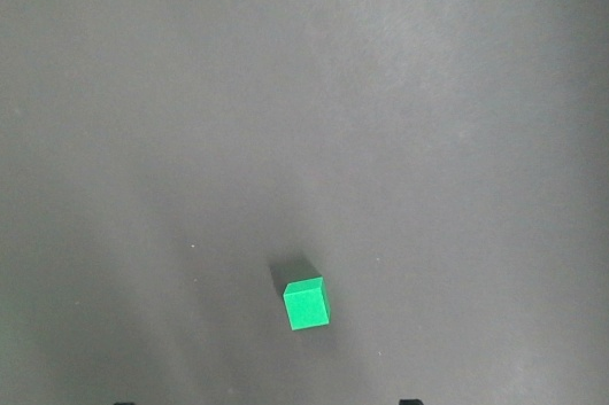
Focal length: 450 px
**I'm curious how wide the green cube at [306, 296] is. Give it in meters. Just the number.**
0.038

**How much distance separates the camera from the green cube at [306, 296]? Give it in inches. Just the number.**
15.9

